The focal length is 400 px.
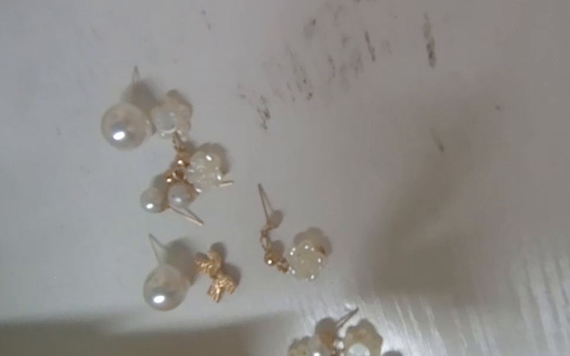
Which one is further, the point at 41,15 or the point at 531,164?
the point at 41,15

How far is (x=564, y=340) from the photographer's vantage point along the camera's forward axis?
0.101 m

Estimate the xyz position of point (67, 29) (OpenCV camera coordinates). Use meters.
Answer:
(-0.066, -0.043, 0.137)

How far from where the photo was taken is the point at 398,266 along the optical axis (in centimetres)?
11.3

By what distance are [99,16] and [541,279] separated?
0.149 meters

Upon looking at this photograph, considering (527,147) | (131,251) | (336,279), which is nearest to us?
(527,147)

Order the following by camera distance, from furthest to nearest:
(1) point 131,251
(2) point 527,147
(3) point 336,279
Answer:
1. (1) point 131,251
2. (3) point 336,279
3. (2) point 527,147

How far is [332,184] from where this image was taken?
0.382 ft

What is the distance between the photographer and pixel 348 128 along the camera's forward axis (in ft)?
0.371

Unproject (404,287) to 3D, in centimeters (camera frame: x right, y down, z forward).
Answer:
(3.6, 3.0, 11.4)

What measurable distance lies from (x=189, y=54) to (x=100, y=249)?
6.9cm

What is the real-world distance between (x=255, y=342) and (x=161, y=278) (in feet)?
0.116

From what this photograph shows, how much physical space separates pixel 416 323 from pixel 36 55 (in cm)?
14.3

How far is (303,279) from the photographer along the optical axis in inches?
4.85

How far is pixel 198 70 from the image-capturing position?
12.5cm

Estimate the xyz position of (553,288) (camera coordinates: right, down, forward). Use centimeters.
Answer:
(7.5, 2.9, 10.0)

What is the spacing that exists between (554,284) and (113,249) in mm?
138

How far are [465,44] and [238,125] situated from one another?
0.222 ft

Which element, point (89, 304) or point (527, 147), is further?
point (89, 304)

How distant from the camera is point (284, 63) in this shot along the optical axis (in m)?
0.116

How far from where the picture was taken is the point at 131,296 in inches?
5.66

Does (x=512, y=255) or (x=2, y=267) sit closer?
(x=512, y=255)

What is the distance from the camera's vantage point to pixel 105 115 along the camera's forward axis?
12.4 centimetres
